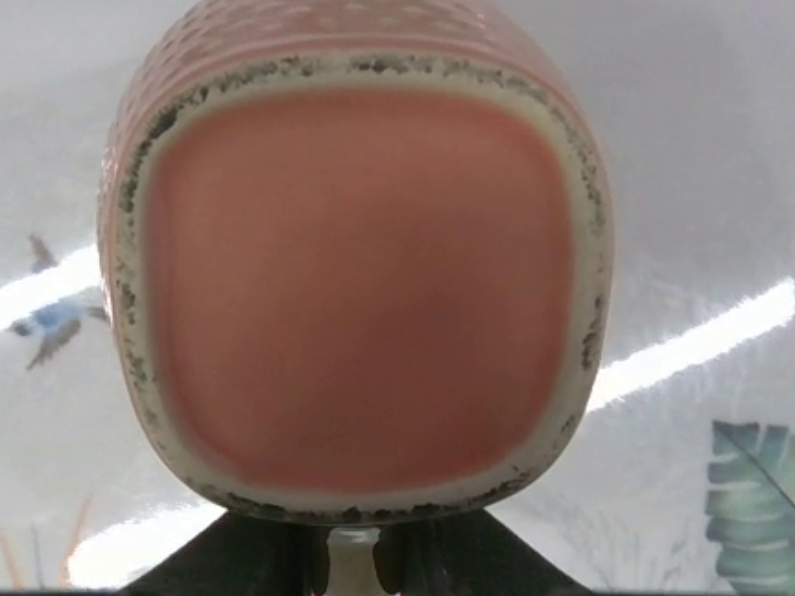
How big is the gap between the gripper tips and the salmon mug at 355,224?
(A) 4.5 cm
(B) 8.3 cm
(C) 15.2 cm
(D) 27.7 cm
(B) 8.3 cm
